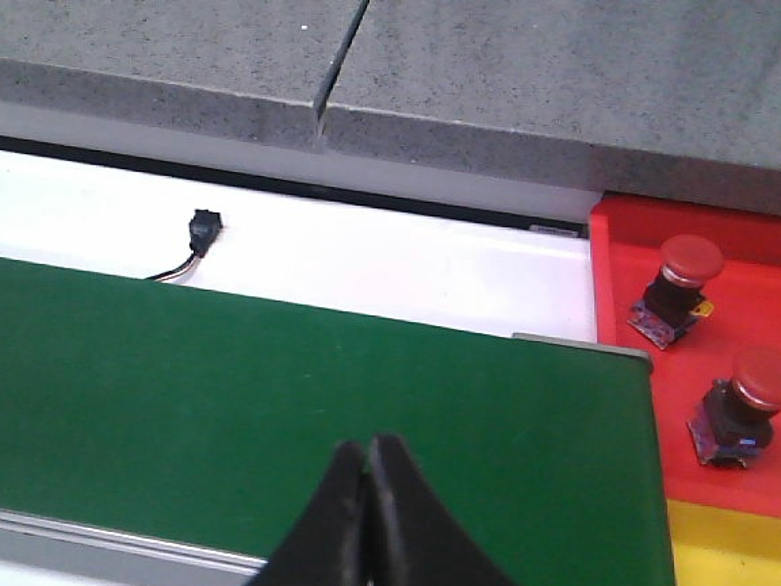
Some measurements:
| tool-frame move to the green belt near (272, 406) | Left 2.0 in, down 3.8 in, forward 8.2 in. |
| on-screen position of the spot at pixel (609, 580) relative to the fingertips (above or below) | Below. |
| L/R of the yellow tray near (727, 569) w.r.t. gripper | Right. |
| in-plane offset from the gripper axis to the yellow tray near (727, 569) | Right 7.7 in, down 7.5 in. |
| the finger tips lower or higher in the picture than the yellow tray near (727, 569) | Higher. |
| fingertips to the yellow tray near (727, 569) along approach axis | 7.8 in. |
